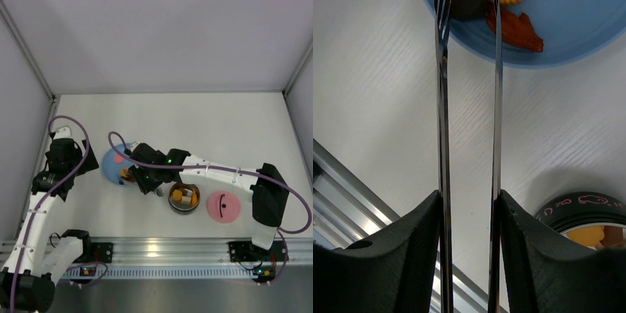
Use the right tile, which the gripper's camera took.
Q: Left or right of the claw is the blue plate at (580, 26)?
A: Right
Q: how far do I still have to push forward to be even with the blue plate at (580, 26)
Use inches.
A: 5.5 in
